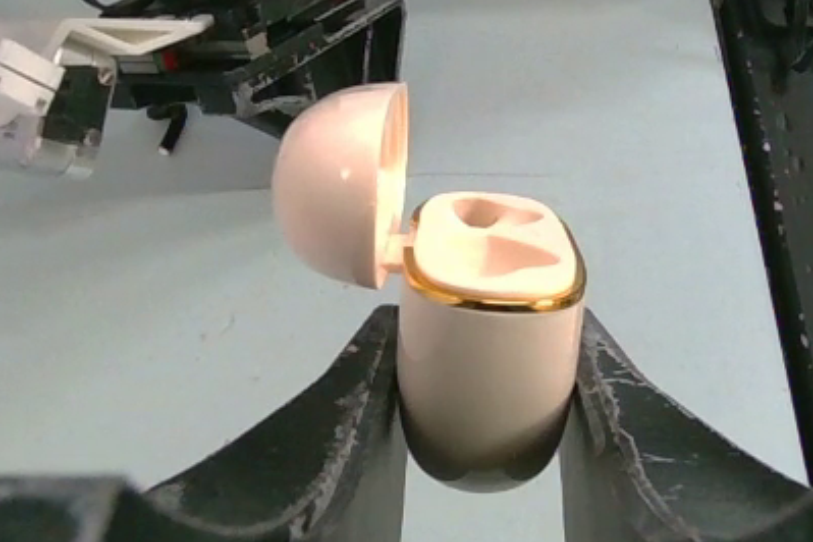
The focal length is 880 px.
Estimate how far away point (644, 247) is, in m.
0.407
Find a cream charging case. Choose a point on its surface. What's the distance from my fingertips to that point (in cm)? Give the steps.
Where the fingertips would meet: pixel (492, 330), depth ≈ 14.9 cm
Cream charging case: pixel (479, 255), depth ≈ 10.5 cm
Ahead = object depth − fingertip depth = 10.5 − 14.9 = -4.4 cm
Right of the fingertips ≈ -0.1 cm
Down from the fingertips ≈ -1.4 cm
Straight-line distance = √(ahead² + right² + down²) = √((-4.4)² + (-0.1)² + (-1.4)²) = 4.6 cm
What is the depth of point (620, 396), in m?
0.102
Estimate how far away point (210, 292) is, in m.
0.388
